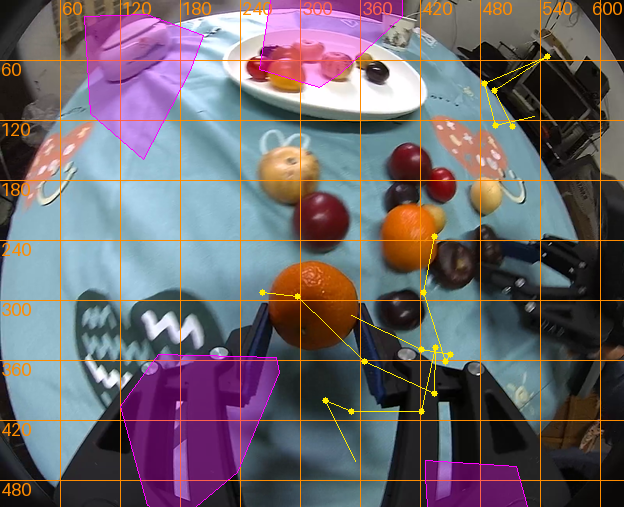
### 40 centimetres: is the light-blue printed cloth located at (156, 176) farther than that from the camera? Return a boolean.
false

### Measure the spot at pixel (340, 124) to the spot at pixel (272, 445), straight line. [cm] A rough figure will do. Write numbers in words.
twenty-eight centimetres

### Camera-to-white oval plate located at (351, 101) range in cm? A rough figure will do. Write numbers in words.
twenty-three centimetres

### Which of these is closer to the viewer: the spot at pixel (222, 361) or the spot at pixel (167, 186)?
the spot at pixel (222, 361)

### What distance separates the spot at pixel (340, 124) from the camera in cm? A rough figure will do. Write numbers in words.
twenty-two centimetres

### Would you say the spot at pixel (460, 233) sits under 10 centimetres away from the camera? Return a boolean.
false

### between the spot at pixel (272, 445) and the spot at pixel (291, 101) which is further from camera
the spot at pixel (291, 101)

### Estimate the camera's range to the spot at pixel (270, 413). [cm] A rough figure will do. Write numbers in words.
twelve centimetres

